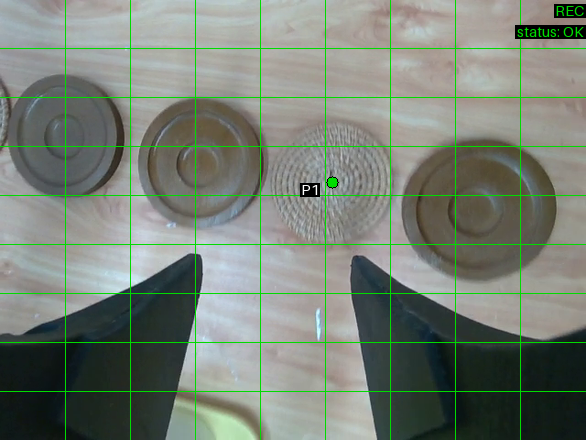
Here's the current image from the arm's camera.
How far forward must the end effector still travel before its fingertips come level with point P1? 128 millimeters.
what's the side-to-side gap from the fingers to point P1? Right by 40 millimeters.
